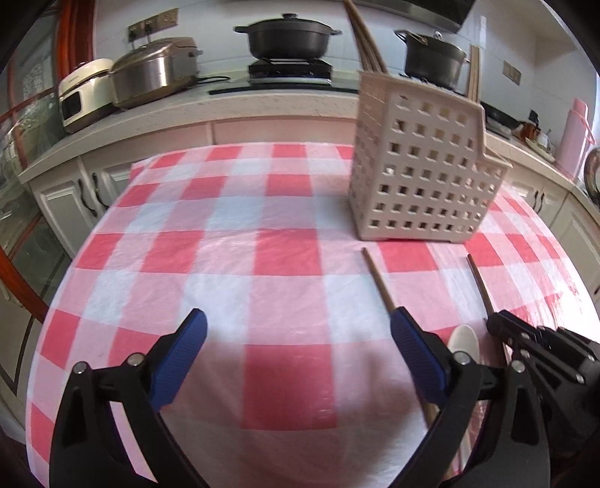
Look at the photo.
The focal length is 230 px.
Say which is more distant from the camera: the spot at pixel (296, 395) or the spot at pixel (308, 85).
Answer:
the spot at pixel (308, 85)
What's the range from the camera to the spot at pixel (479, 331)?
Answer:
0.141 m
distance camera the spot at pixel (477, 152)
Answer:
0.136 m
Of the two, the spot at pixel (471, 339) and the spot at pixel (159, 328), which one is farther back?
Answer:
the spot at pixel (159, 328)
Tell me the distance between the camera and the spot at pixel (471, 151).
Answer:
0.136 m
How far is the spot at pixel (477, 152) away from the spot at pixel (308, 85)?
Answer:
0.426 m
